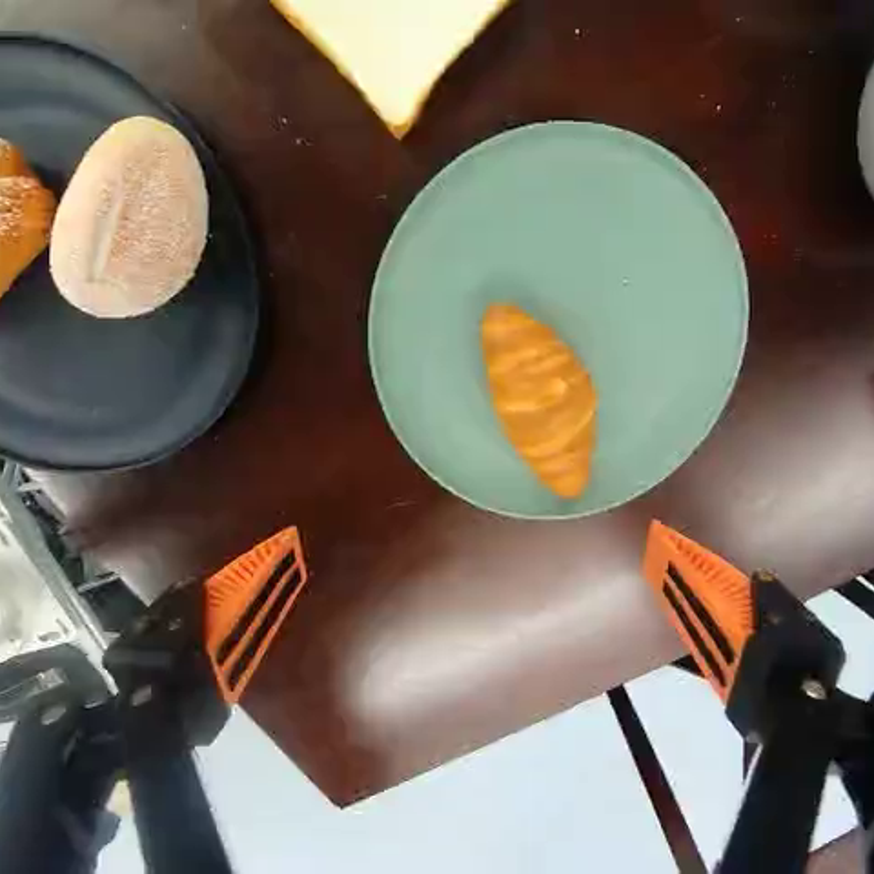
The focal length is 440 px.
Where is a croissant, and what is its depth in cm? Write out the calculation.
Location: (539, 399)
Edges: (499, 304), (585, 485)
Apparent size = √((585 - 499)² + (485 - 304)²) = 200 px
True size ≈ 13.7 cm
Distance from the camera = focal length · true size / apparent size = 440 · 13.7 / 200 = 30.1 cm
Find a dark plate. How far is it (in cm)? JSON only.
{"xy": [111, 408], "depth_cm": 29.7}
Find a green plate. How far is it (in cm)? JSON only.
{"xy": [658, 274], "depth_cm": 29.1}
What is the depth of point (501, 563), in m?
0.361
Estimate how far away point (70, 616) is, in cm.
56.1
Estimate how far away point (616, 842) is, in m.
1.557
